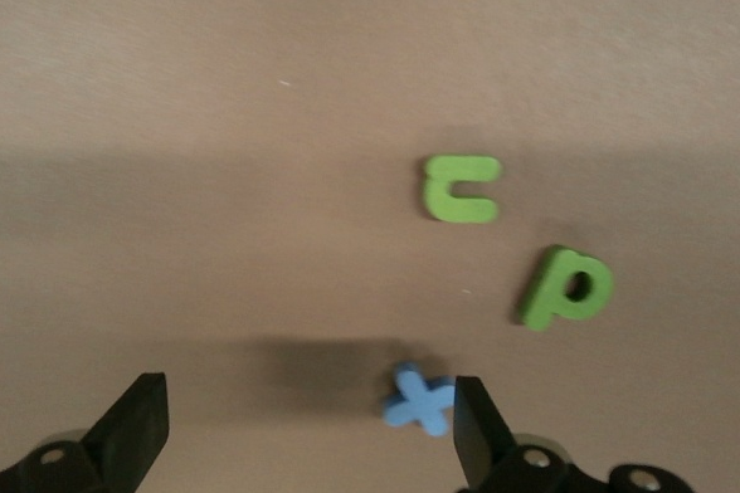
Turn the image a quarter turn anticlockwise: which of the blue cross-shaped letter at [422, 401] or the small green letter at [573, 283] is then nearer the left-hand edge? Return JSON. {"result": "the small green letter"}
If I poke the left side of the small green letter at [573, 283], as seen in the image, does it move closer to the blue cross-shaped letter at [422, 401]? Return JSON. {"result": "no"}
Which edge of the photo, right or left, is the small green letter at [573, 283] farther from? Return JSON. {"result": "left"}
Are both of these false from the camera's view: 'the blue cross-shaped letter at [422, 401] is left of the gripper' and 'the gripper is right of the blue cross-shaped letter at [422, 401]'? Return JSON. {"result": "yes"}
